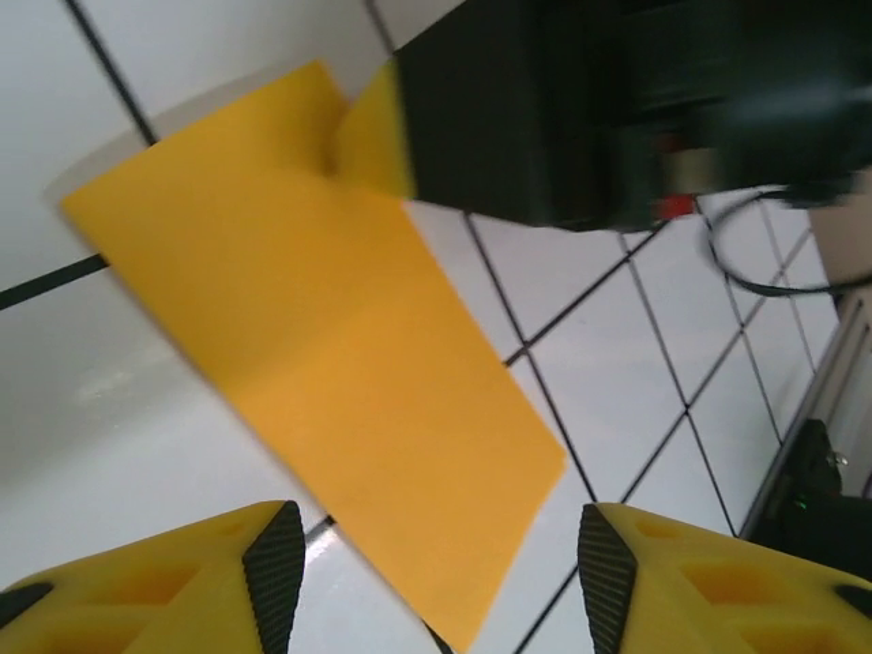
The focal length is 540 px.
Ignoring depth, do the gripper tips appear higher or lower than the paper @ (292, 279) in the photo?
lower
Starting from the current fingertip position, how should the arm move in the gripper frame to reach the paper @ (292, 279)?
4.7cm to the left, 1.0cm up, 9.4cm forward
